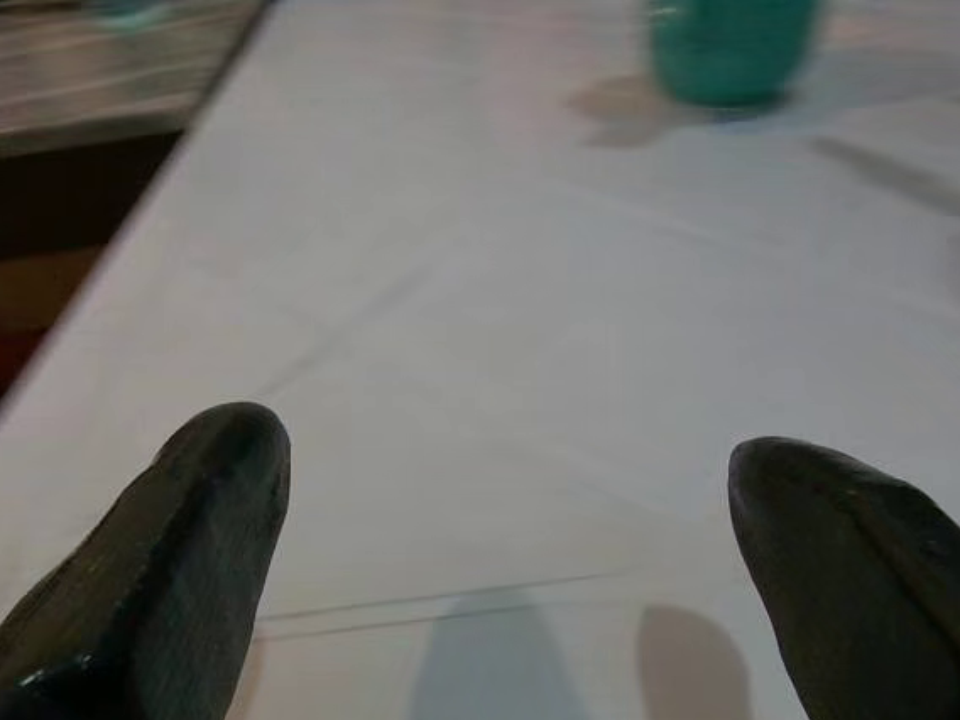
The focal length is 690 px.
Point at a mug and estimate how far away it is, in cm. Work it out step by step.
Location: (730, 48)
Opposite edges: (649, 55), (805, 55)
Size in the image = 805 − 649 = 156 px
True size ≈ 6.5 cm
Distance from the camera = focal length × true size / size in the image = 690 × 6.5 / 156 = 28.8 cm
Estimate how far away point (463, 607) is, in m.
0.128
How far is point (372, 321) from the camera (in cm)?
20.3
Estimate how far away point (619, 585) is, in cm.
12.8
